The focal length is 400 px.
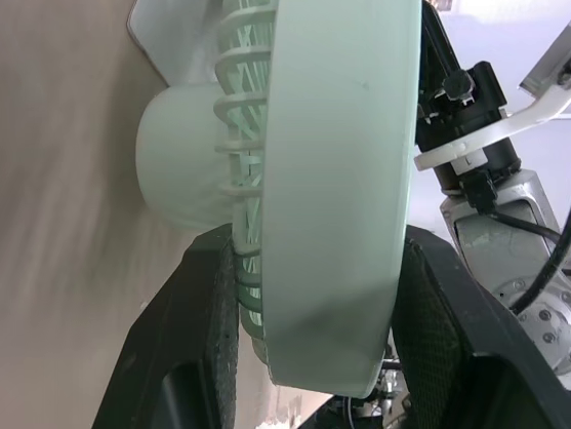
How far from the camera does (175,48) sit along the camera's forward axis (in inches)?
6.25

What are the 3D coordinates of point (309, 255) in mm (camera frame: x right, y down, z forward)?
(4, 7, 69)

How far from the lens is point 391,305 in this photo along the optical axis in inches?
2.82

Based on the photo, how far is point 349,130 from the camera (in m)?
0.07

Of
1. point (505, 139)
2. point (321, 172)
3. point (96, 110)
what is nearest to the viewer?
point (321, 172)

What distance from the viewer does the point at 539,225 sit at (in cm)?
23.0

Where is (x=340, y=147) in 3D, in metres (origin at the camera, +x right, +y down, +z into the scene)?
(0.009, -0.011, 0.065)

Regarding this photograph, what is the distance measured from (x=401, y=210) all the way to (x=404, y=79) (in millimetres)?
21

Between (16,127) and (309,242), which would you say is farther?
(16,127)

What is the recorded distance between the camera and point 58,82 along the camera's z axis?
0.355 feet

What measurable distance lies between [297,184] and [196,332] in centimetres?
2.8

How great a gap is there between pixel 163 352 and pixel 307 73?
0.159 ft

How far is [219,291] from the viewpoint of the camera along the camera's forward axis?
0.07 meters

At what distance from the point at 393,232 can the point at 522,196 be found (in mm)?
203

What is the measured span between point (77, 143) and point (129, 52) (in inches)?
1.52

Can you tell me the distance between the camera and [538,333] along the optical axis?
0.23m

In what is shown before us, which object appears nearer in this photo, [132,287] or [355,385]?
[355,385]

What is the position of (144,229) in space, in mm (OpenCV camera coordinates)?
(-51, 6, 148)

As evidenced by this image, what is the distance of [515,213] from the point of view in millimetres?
236

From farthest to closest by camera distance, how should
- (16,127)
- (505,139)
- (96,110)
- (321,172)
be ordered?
(505,139) → (96,110) → (16,127) → (321,172)

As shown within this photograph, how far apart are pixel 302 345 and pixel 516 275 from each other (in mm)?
202

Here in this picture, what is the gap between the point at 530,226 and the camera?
9.08 inches

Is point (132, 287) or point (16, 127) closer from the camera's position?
point (16, 127)
